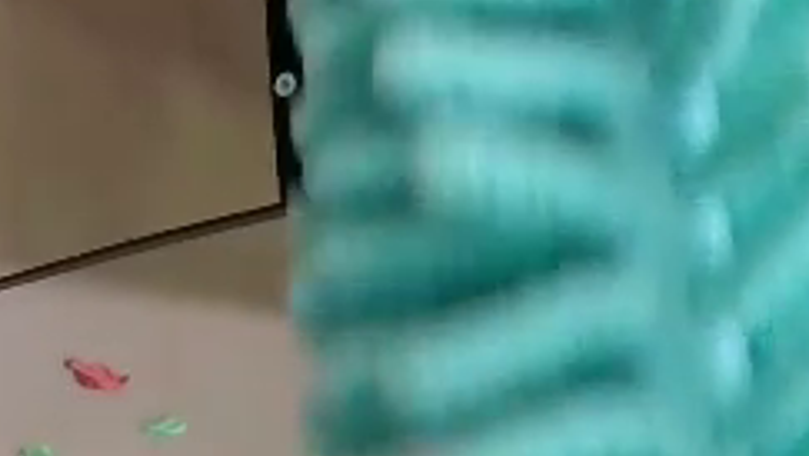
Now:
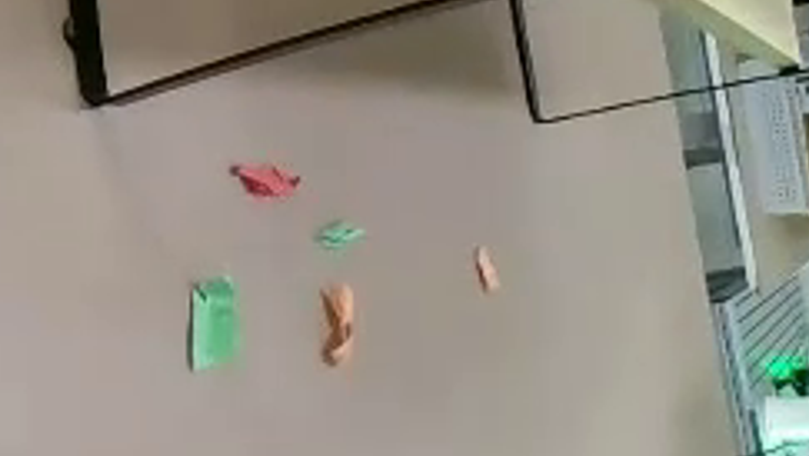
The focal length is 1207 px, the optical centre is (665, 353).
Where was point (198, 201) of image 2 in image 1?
[34, 387]
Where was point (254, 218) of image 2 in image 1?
[84, 406]
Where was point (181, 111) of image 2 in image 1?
[24, 308]
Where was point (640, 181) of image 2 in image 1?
hidden
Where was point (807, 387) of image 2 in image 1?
out of view
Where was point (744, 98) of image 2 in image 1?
hidden
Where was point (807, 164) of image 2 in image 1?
hidden
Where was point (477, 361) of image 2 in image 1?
out of view
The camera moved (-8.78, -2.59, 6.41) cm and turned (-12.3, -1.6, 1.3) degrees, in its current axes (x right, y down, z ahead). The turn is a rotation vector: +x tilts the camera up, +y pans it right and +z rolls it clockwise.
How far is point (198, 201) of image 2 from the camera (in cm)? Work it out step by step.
Match in image 1: (34, 387)
Lens distortion: too large to triangulate
Depth ≈ 36.6 cm
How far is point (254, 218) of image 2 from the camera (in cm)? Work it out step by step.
Match in image 1: (84, 406)
Lens distortion: too large to triangulate
Depth ≈ 39.9 cm
